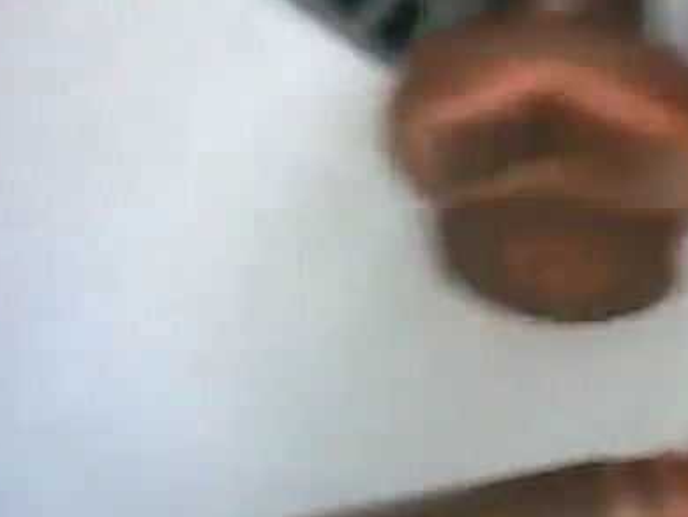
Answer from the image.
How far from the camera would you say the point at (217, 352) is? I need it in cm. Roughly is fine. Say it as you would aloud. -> Thirteen centimetres
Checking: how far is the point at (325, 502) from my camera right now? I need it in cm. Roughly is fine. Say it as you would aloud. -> Fourteen centimetres
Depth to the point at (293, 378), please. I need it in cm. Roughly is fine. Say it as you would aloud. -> Thirteen centimetres
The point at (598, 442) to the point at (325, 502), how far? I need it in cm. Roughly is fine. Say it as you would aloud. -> Five centimetres
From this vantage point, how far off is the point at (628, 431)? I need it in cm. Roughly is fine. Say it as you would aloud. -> Thirteen centimetres
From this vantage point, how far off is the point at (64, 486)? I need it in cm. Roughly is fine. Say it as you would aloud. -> Fifteen centimetres
